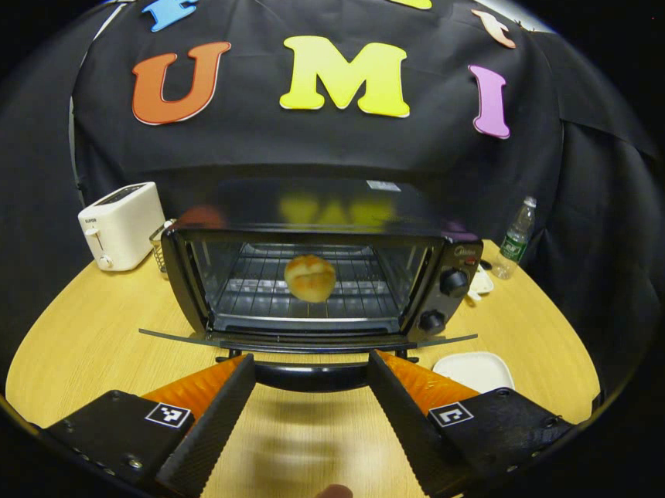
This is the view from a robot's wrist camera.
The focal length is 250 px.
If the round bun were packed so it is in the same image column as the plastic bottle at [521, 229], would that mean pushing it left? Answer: No.
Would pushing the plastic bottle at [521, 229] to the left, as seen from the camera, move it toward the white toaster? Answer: Yes.
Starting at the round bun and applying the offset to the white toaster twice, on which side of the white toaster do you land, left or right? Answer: Left.
